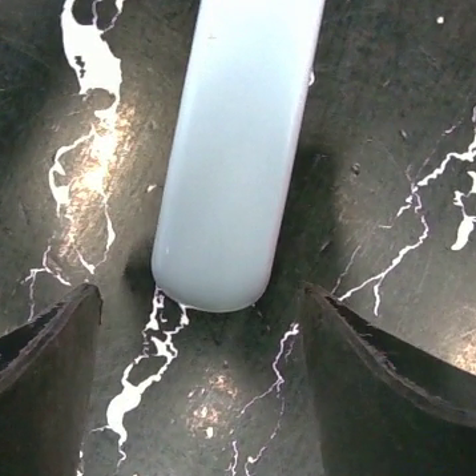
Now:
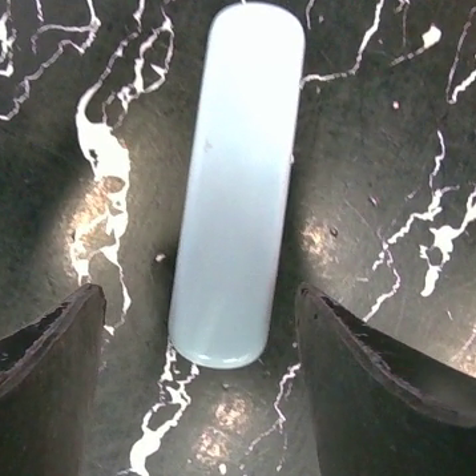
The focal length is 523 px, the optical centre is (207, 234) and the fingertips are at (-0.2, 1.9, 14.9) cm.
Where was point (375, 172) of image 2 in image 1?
[409, 100]
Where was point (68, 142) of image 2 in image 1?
[51, 46]
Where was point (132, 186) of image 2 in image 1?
[122, 102]
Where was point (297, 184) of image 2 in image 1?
[315, 109]
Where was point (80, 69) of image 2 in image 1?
out of view
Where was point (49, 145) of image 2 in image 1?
[29, 48]
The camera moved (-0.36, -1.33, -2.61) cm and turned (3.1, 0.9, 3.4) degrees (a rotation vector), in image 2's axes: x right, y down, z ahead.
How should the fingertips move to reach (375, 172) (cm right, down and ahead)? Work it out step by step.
Same point in image 1: (409, 100)
Lens distortion: small
Corrected for the turn = (409, 100) rotated by (-3.1, -0.9, -3.4) degrees = (390, 119)
Disparity in y = 119 - 172 = -53 px
Pixels from centre = 119 - 234 = -115 px
Depth = (focal length * move down - pixels from centre * move ahead) / disparity = (523 * (-1.33) - (-115) * (-2.61)) / (-53) = (-695.59 - 300.15) / (-53) = -995.74 / (-53) = 18.8 cm
Right of the camera = (x - centre x) * depth / focal length = (375 - 207) * 18.8 / 523 = 6.0 cm
Down from the camera = (y - centre y) * depth / focal length = (172 - 234) * 18.8 / 523 = -2.2 cm
From the fingertips = (right, down, depth) - fingertips = (6.0, -2.2, 18.8) - (-0.2, 1.9, 14.9) = (6.2, -4.1, 3.9) cm
Is that point where the fingertips would close? no
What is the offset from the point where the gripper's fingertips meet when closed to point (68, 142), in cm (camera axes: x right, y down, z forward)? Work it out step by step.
Same point in image 1: (51, 46)
Lens distortion: small
Corrected for the turn = (51, 46) rotated by (-3.1, -0.9, -3.4) degrees = (35, 86)
Disparity in y = 86 - 142 = -56 px
Pixels from centre = 86 - 234 = -148 px
Depth = (focal length * move down - pixels from centre * move ahead) / disparity = (523 * (-1.33) - (-148) * (-2.61)) / (-56) = (-695.59 - 386.28) / (-56) = -1081.87 / (-56) = 19.3 cm
Right of the camera = (x - centre x) * depth / focal length = (68 - 207) * 19.3 / 523 = -5.1 cm
Down from the camera = (y - centre y) * depth / focal length = (142 - 234) * 19.3 / 523 = -3.4 cm
From the fingertips = (right, down, depth) - fingertips = (-5.1, -3.4, 19.3) - (-0.2, 1.9, 14.9) = (-4.9, -5.3, 4.4) cm
Is that point where the fingertips would close? no
